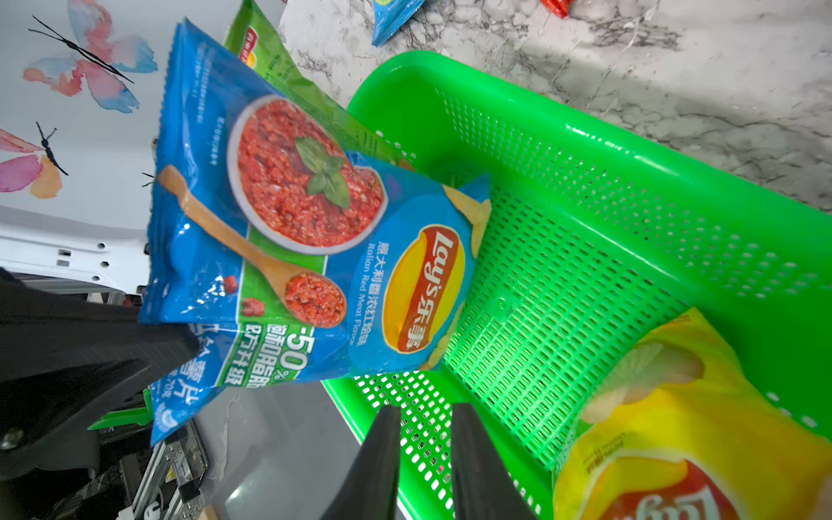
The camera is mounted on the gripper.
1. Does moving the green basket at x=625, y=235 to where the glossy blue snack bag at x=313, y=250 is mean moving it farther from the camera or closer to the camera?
closer
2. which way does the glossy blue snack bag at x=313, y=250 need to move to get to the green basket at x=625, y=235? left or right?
right
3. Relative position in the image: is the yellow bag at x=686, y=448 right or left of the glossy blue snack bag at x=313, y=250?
right
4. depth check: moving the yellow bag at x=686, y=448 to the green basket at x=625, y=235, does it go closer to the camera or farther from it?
farther
